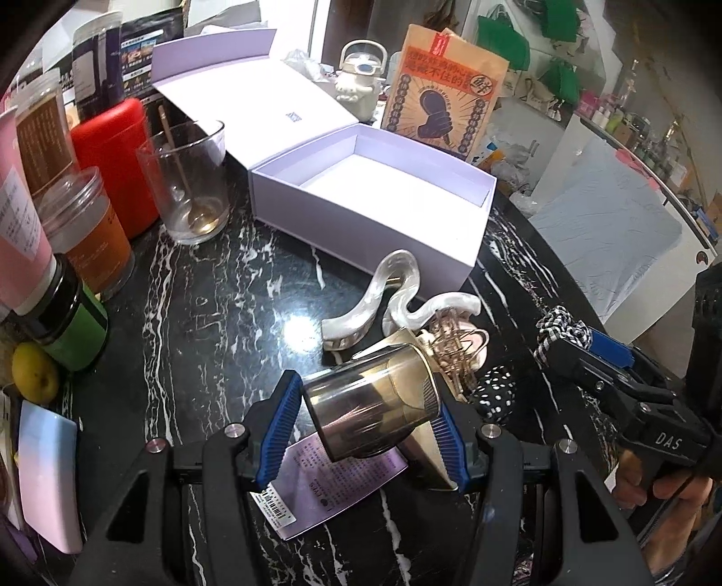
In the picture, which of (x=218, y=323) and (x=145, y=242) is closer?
(x=218, y=323)

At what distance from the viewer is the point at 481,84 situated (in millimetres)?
270

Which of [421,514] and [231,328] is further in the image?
[231,328]

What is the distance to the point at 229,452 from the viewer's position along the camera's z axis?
6.5cm

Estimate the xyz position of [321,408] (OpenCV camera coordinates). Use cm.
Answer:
(-1.2, 3.2, 8.2)

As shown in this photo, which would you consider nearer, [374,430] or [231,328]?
[374,430]

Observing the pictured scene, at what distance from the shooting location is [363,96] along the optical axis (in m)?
0.444

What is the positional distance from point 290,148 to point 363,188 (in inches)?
4.29

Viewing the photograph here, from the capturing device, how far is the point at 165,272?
218 mm

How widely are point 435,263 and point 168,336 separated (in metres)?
0.223

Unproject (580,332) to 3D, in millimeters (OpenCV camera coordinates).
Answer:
(135, 17, 130)

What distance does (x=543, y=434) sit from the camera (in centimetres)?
18.2

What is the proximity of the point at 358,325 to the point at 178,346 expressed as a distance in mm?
142

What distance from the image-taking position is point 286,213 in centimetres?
25.1

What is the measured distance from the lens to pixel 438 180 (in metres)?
0.367

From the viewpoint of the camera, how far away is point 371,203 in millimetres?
317

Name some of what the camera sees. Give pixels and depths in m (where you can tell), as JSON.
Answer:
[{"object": "gold clip", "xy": [456, 343], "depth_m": 0.174}, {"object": "checked clip", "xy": [562, 322], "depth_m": 0.137}, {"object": "gold box", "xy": [420, 451], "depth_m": 0.135}, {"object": "paper bag", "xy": [445, 108], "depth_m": 0.317}, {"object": "red canister", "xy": [113, 158]}, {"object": "lemon", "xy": [34, 379]}]

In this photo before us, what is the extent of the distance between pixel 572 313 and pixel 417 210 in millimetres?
243
